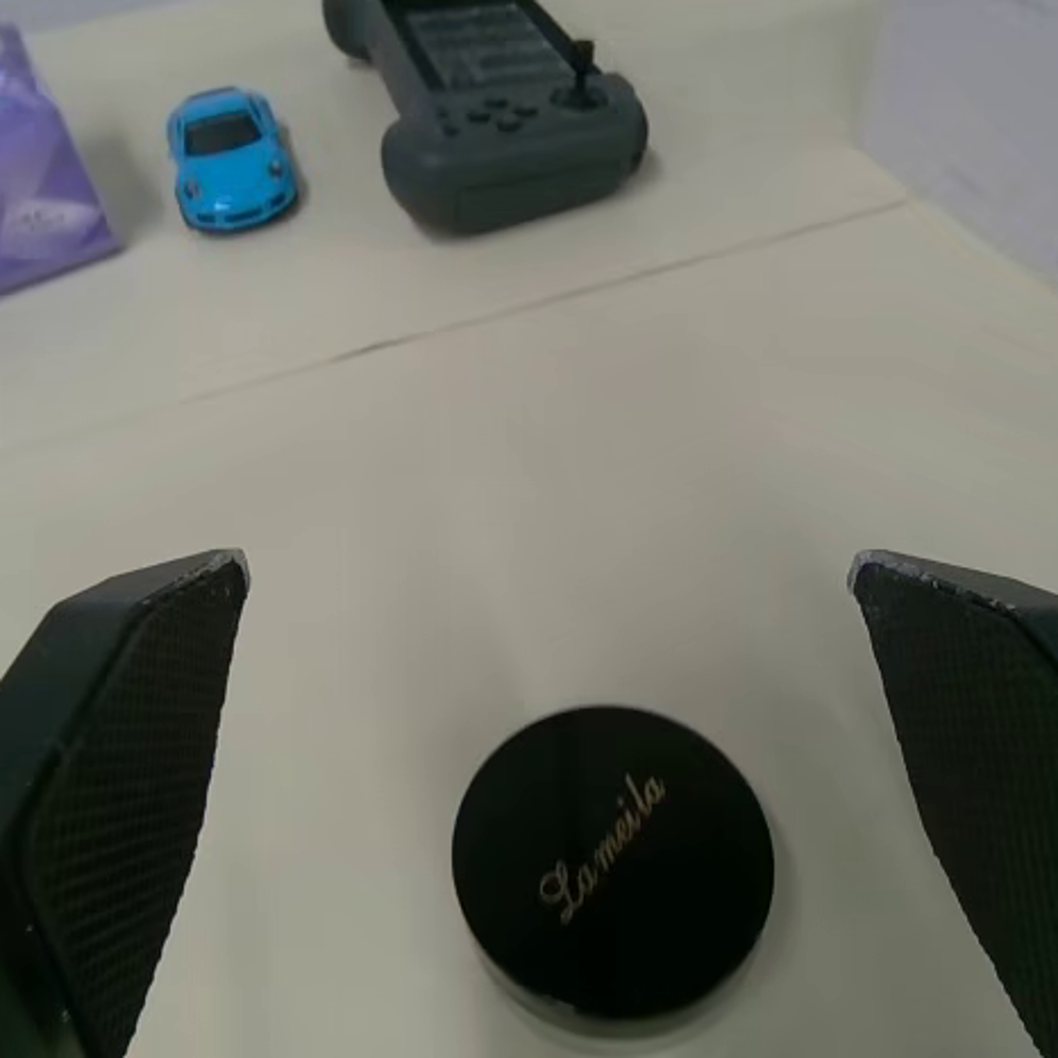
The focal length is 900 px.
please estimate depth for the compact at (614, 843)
I'd estimate 14.0cm.
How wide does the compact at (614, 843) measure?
4.7cm or so.
